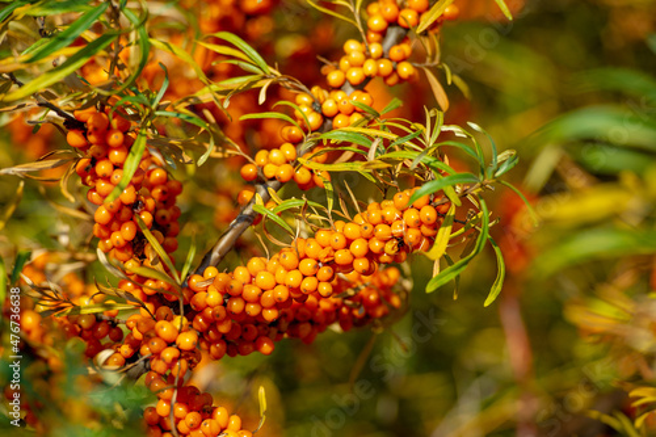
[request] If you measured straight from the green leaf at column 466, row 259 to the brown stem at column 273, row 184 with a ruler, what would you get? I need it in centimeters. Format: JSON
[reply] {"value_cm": 11}
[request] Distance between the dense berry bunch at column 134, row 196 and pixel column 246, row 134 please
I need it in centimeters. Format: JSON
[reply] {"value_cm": 17}
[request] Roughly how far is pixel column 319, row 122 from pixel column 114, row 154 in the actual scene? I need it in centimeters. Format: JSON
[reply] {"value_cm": 10}
